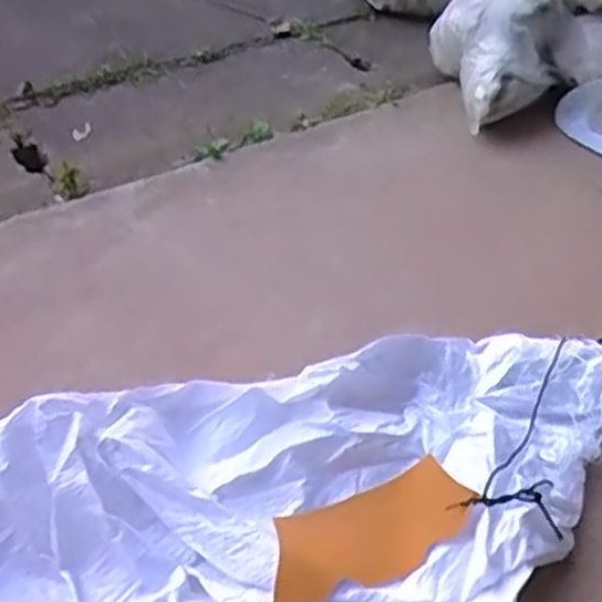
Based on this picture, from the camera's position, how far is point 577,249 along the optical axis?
1335 mm

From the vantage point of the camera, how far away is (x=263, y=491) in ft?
3.00

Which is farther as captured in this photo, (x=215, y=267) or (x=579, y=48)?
(x=579, y=48)

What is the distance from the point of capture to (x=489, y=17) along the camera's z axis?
1586mm

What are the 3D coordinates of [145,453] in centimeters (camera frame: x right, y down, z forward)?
(-17.9, 17.5, 91.4)

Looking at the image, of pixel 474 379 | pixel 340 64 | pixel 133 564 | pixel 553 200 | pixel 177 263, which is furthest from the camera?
pixel 340 64

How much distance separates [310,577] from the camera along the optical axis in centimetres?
83.6

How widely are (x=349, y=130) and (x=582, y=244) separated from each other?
0.53m

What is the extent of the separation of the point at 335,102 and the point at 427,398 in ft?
2.88

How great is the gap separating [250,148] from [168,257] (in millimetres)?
381

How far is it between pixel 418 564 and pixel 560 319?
549mm

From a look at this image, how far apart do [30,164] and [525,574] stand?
123.9 cm

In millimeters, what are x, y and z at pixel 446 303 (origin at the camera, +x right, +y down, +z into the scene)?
(230, 4, 1236)

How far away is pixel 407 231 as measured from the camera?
4.391 ft

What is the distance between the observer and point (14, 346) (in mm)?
1110

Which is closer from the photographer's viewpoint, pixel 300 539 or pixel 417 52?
pixel 300 539

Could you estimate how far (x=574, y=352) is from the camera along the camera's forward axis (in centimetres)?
108.1

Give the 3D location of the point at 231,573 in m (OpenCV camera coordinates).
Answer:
(-0.073, 0.290, 0.840)

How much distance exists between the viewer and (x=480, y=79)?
154.4cm

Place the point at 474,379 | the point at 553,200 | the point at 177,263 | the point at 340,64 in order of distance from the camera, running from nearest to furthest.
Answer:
the point at 474,379 → the point at 177,263 → the point at 553,200 → the point at 340,64

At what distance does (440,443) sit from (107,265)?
57.5 cm

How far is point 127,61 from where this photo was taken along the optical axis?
73.45 inches

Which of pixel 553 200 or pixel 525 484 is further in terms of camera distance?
pixel 553 200
